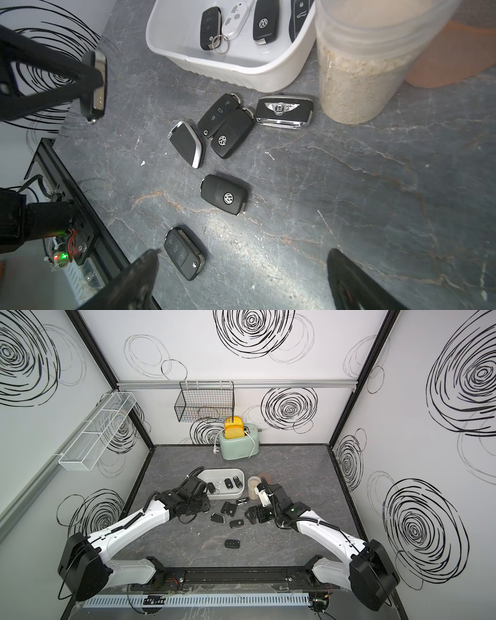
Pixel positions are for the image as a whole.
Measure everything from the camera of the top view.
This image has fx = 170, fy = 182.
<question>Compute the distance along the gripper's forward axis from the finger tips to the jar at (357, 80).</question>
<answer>2.3 inches.</answer>
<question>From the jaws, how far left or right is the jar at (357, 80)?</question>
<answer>Right 2.9 inches.</answer>
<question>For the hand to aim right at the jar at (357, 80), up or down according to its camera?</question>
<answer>Up.</answer>
